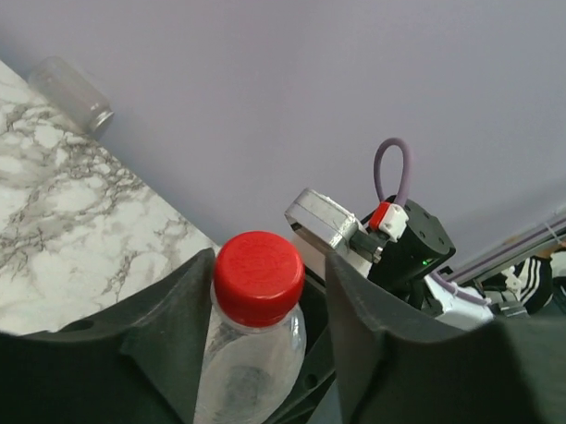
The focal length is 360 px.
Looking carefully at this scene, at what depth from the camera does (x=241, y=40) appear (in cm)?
59.0

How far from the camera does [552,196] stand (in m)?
0.653

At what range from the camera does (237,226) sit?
77.7 cm

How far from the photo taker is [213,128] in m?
0.673

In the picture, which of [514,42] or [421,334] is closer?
[421,334]

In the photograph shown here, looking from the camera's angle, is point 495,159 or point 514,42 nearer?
point 514,42

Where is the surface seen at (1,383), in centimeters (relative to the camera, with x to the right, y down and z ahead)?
(-3.2, 2.0, 4.2)

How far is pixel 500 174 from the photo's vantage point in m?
0.644

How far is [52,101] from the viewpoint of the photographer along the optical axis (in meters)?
0.635

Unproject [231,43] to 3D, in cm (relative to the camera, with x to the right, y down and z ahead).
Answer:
(-8.4, -27.7, 59.4)

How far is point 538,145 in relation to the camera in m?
0.610

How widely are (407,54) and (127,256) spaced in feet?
1.798

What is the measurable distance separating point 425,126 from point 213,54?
1.252ft

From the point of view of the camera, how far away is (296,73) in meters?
0.604

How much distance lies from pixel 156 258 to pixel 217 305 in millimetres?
521

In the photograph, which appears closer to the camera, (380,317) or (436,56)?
(380,317)

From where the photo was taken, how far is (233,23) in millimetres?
579

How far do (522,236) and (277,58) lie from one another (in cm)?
56.9

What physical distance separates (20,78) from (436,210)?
0.783m

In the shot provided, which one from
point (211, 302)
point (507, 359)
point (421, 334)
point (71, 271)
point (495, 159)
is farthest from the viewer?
point (495, 159)

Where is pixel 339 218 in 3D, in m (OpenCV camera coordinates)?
(0.034, 0.004, 0.216)

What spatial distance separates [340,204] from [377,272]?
1.409 feet

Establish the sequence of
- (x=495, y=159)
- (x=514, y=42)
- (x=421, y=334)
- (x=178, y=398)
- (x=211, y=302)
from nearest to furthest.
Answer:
(x=421, y=334) < (x=178, y=398) < (x=211, y=302) < (x=514, y=42) < (x=495, y=159)
